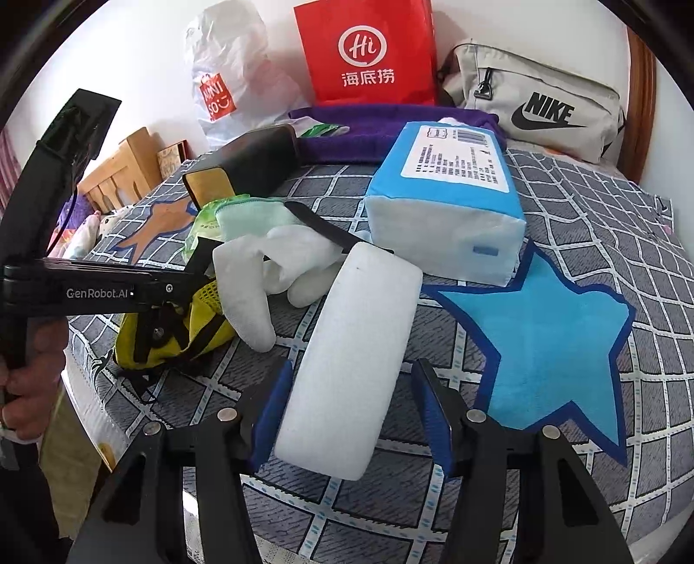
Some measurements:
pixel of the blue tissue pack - (447, 204)
